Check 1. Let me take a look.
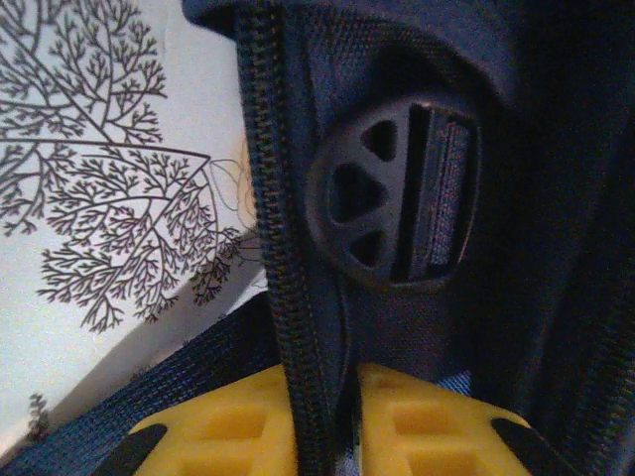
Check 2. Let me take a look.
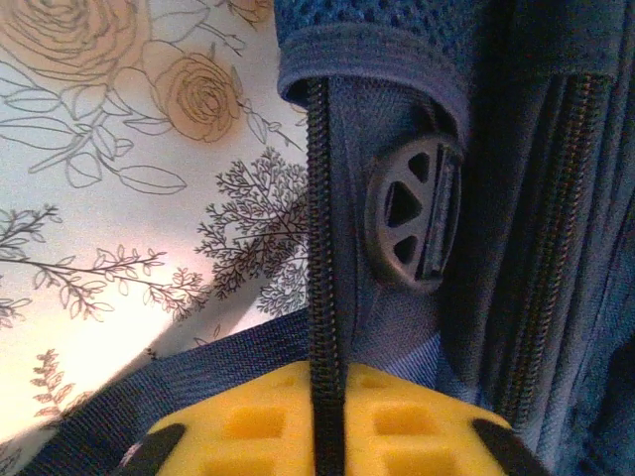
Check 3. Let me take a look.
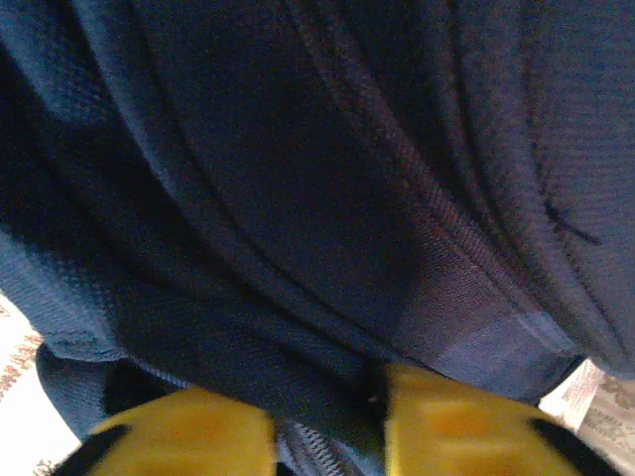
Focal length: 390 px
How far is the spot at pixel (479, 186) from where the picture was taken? 97 millimetres
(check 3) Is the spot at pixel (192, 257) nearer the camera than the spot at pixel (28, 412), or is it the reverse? the spot at pixel (192, 257)
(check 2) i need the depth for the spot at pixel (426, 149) 92 millimetres
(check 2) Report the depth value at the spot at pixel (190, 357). 133 millimetres
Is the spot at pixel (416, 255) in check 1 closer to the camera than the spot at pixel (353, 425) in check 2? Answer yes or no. no
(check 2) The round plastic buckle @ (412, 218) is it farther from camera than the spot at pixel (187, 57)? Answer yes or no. no
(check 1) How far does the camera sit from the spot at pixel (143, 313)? 93 millimetres
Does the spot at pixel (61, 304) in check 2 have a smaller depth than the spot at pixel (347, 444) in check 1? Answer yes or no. no
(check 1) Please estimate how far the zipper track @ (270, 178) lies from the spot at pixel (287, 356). 32 millimetres
